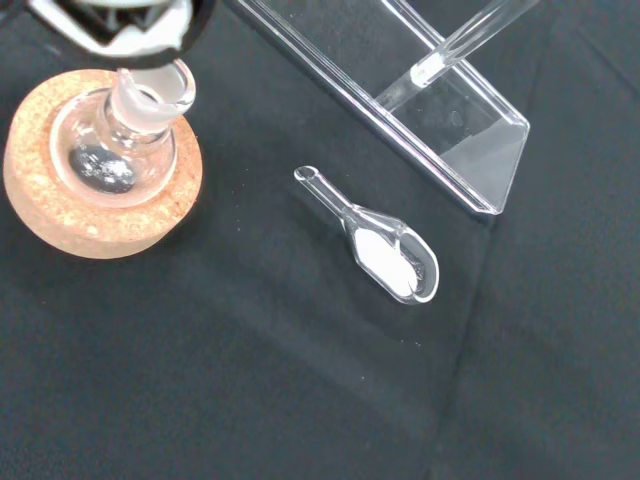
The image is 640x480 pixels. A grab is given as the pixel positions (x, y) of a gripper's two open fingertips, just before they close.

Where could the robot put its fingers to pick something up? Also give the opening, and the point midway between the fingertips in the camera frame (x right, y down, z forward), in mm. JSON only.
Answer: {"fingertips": [[352, 257], [375, 205]], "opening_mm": 39, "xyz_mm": [24, -6, 352]}

